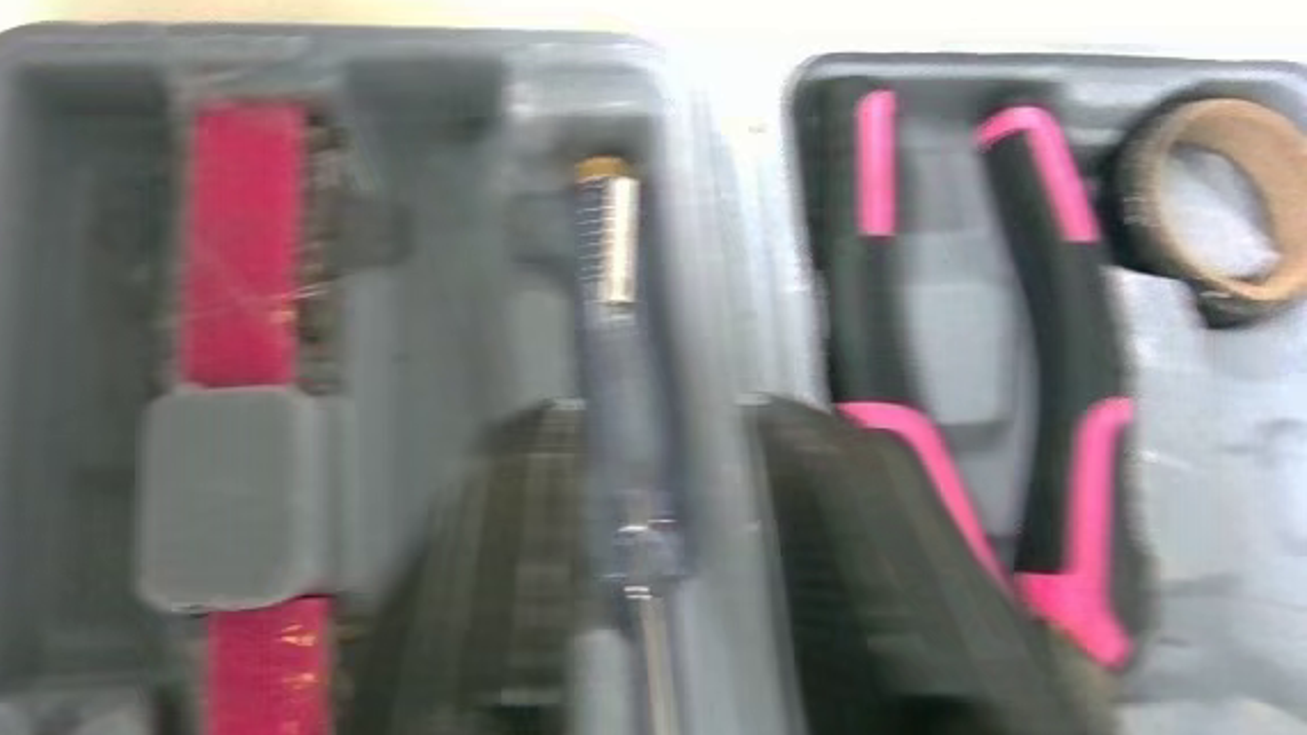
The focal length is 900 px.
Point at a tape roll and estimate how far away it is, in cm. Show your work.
Position in the image: (1244, 131)
Opposite edges: (1212, 99), (1212, 326)
Size in the image = 326 - 99 = 227 px
Actual size ≈ 3.9 cm
Depth = focal length * actual size / size in the image = 900 * 3.9 / 227 = 15.5 cm
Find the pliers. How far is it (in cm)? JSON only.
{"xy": [1081, 557], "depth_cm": 13.3}
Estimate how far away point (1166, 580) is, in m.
0.140
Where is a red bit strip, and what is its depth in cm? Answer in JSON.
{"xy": [266, 683], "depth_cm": 11.8}
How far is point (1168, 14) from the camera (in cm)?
17.7
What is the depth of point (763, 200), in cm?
13.8
